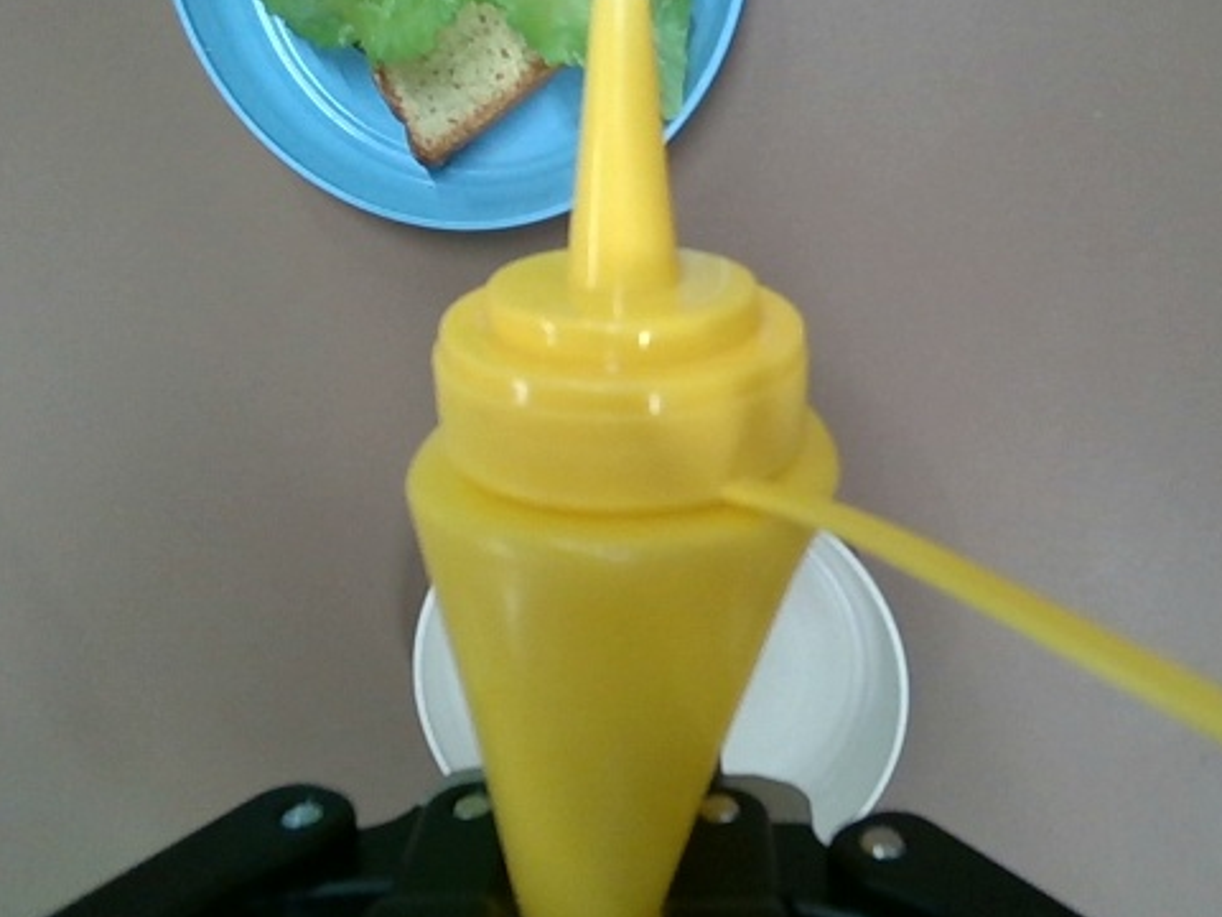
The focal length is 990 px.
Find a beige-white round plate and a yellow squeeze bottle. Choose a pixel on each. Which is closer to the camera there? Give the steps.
Beige-white round plate: at (821, 724), depth: about 41.6 cm
Yellow squeeze bottle: at (622, 375), depth: about 8.8 cm
Depths: 8.8 < 41.6
Closer to the camera: yellow squeeze bottle
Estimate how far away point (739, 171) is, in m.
0.36
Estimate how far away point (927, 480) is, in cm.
38.9
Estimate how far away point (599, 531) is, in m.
0.09
